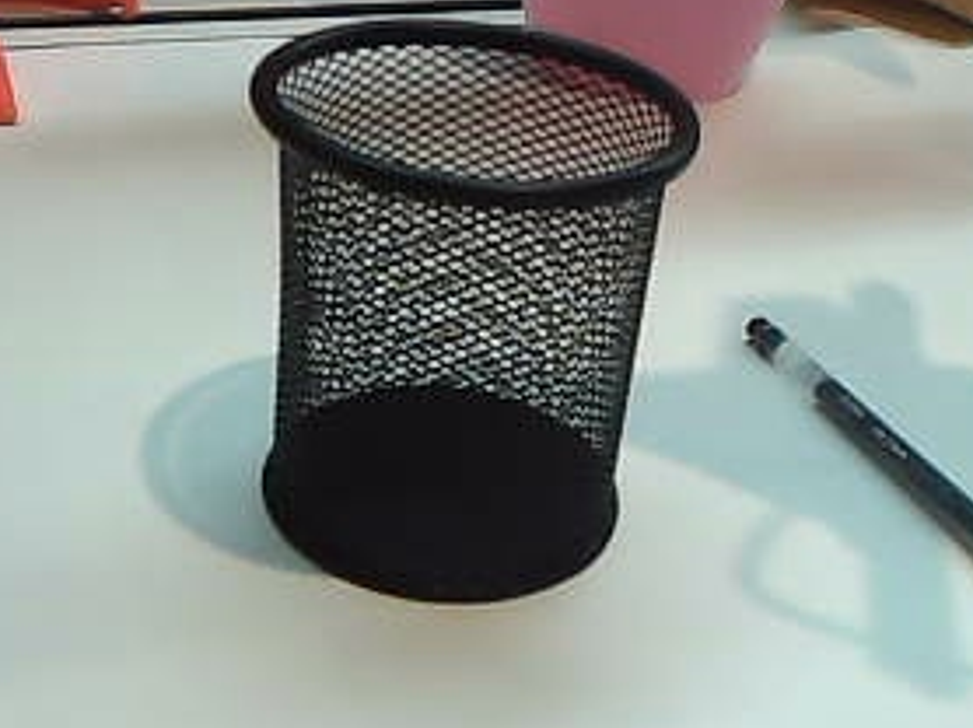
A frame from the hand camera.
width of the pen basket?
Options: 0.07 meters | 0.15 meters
0.07 meters
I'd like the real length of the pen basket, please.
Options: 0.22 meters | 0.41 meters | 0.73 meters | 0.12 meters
0.12 meters
